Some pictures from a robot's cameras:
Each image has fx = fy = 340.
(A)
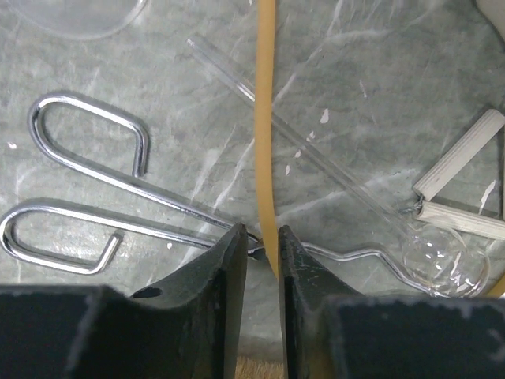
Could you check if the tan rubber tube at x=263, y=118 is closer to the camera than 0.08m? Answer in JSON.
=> {"estimate": false}
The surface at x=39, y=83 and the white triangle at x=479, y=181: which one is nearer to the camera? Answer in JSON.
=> {"estimate": "surface at x=39, y=83"}
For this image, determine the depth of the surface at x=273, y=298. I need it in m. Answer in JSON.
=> {"estimate_m": 0.177}
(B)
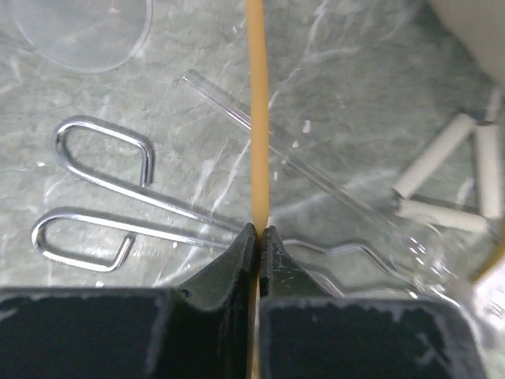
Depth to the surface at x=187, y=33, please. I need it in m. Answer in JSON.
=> {"estimate_m": 0.168}
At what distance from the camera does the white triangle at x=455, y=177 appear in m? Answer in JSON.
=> {"estimate_m": 0.188}
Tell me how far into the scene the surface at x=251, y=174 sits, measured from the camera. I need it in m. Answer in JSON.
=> {"estimate_m": 0.181}
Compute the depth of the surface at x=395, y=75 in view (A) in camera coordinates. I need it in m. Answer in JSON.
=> {"estimate_m": 0.158}
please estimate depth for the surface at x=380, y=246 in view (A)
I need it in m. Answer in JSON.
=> {"estimate_m": 0.176}
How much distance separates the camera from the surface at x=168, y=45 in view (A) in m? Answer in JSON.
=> {"estimate_m": 0.148}
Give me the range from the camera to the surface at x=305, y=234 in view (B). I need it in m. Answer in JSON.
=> {"estimate_m": 0.192}
